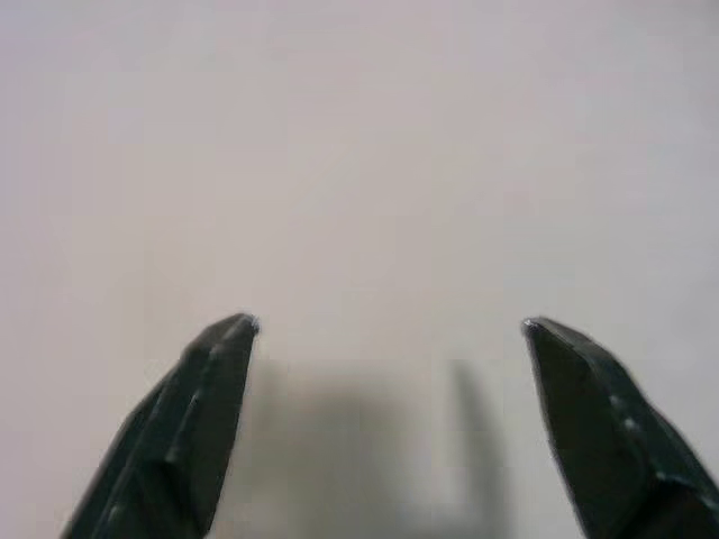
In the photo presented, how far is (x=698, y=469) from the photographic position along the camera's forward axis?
0.06m

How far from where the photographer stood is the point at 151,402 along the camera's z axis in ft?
0.24

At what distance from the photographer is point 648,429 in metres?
0.07

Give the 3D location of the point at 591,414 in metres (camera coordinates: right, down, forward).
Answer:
(0.040, 0.026, 0.078)

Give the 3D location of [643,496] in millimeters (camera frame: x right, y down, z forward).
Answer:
(40, 33, 65)

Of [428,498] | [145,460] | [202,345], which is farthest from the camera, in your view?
[428,498]

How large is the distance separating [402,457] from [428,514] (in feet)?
0.06

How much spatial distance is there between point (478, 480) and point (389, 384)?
0.04 metres

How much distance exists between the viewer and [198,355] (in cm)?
8.1

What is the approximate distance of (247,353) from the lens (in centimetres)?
10.2

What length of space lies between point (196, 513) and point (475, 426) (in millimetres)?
102

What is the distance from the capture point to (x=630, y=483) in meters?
0.07

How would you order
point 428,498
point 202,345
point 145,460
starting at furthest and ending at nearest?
point 428,498
point 202,345
point 145,460

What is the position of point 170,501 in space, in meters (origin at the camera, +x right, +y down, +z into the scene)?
(-0.029, 0.035, 0.068)

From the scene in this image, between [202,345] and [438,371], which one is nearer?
[202,345]

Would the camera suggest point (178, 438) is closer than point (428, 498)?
Yes

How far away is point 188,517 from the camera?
7.1 cm

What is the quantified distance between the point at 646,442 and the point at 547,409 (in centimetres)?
3.0

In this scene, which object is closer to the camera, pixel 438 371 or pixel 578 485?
pixel 578 485

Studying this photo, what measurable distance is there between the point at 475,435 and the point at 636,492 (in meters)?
0.09

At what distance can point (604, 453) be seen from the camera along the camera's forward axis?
0.07 m

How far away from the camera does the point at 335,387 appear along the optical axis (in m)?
0.15
